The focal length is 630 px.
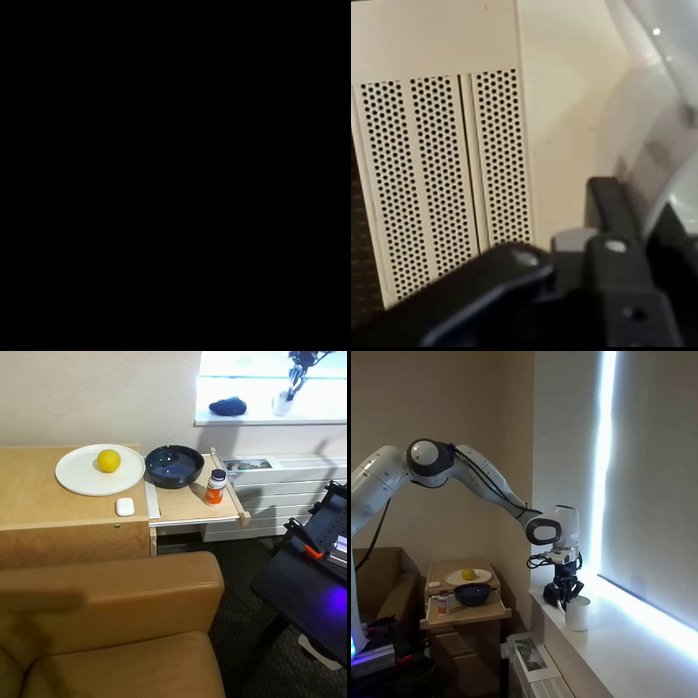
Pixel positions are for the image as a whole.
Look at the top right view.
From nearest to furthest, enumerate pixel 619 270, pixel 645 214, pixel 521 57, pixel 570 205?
pixel 619 270 → pixel 645 214 → pixel 521 57 → pixel 570 205

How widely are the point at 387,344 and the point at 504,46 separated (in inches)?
12.71

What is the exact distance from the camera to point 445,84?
16.07 inches

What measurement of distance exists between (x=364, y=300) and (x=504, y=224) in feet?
2.817

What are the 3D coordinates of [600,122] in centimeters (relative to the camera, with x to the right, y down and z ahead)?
(2.7, -1.8, 22.6)

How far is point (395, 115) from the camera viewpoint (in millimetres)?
417

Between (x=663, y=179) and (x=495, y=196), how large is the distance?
302 millimetres

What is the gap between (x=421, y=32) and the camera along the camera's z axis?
39.2 centimetres

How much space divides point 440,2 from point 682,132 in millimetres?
269

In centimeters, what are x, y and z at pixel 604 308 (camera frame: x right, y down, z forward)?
(1.2, 2.1, 9.9)

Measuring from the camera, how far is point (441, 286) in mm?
111

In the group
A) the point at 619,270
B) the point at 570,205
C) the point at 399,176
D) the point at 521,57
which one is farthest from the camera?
the point at 399,176

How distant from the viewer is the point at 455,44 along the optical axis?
397 millimetres

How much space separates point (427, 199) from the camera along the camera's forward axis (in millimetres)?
440

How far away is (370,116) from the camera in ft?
1.372

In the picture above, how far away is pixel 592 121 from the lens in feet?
0.782

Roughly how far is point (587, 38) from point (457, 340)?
14.9 cm

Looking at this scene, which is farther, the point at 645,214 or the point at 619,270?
the point at 645,214

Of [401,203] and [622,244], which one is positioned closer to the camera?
[622,244]

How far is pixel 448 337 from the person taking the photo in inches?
3.89

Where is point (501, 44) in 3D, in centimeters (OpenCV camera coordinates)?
(-1.5, -8.2, 39.9)

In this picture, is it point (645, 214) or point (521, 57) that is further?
point (521, 57)

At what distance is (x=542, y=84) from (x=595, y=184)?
0.077m
